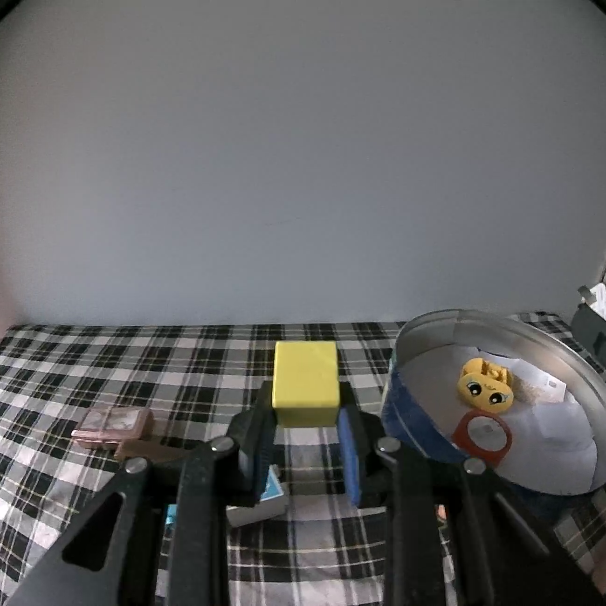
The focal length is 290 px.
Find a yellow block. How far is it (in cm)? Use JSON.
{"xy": [304, 379], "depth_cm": 10.5}
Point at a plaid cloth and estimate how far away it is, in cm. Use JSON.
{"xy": [216, 377], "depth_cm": 28.8}
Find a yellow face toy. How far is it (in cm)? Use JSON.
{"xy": [483, 386], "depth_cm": 22.9}
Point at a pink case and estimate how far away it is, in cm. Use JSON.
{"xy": [105, 426], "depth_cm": 18.6}
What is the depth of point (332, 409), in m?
0.100
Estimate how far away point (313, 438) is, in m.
0.226
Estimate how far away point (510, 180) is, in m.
0.319
